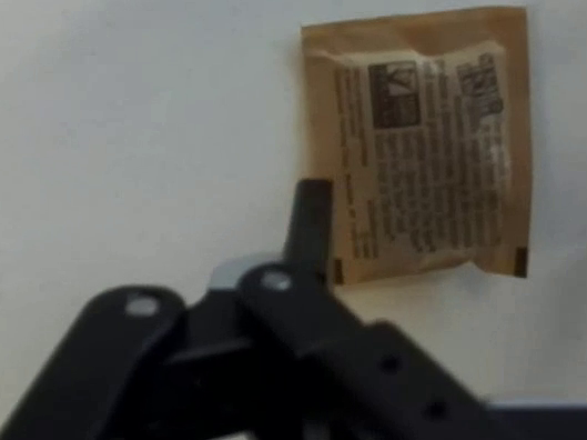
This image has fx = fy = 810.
Set the gripper width for the brown sachet: how wide is it, in mm?
approx. 52 millimeters
Depth estimate for the brown sachet, please. Give it in mm.
approx. 184 millimeters
